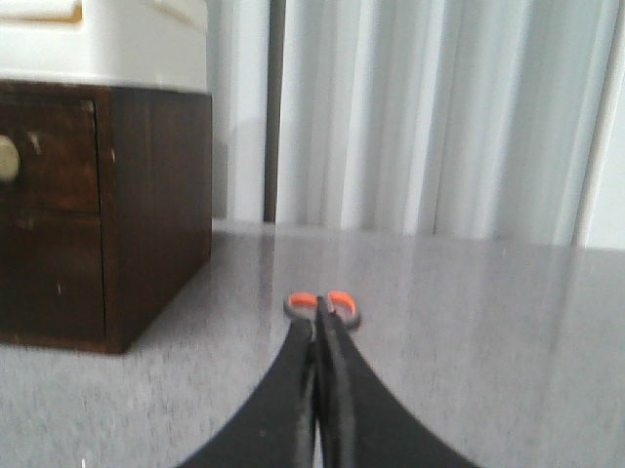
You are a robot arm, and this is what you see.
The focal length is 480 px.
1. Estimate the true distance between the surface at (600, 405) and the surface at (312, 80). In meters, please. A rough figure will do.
Approx. 0.58m
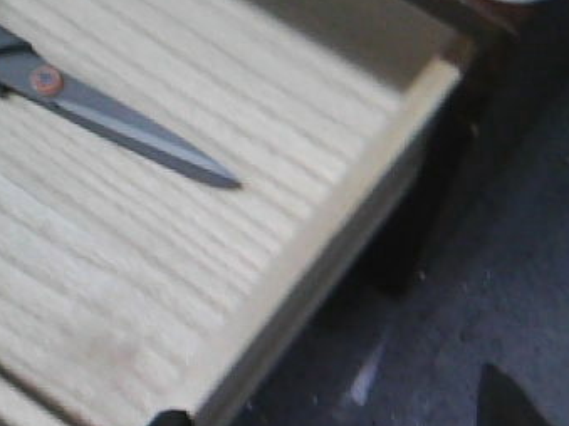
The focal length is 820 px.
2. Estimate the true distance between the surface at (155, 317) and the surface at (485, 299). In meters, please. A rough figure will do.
Approx. 0.20m
